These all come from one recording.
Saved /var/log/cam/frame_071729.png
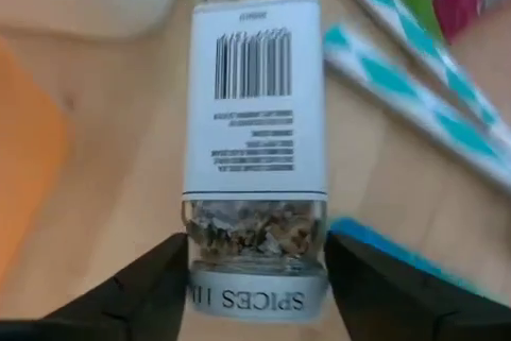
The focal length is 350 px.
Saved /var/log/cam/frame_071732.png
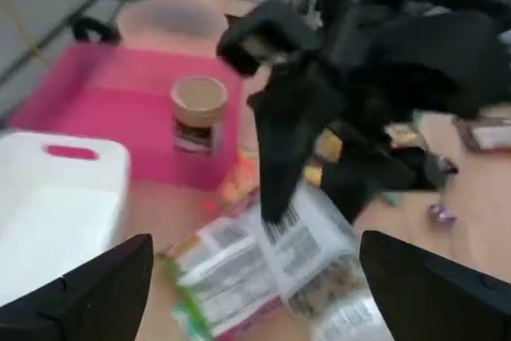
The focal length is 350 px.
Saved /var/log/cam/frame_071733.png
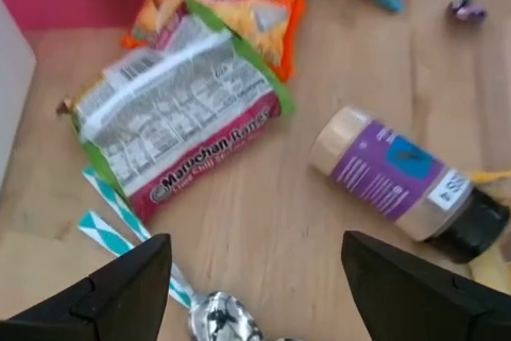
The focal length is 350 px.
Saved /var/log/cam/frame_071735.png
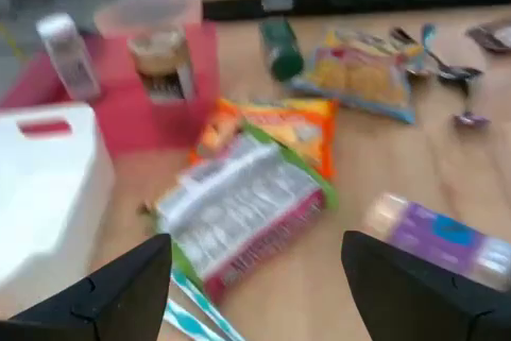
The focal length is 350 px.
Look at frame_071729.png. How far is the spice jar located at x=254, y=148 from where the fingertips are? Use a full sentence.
The Euclidean distance from the gripper fingertips to the spice jar located at x=254, y=148 is 33 mm.
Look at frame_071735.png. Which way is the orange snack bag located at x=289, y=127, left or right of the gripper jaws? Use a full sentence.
The side of the gripper that the orange snack bag located at x=289, y=127 is on is the right.
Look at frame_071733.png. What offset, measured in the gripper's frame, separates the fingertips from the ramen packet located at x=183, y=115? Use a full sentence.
To bring the fingertips to the ramen packet located at x=183, y=115, the gripper must move 36 mm left, 20 mm up and 131 mm forward.
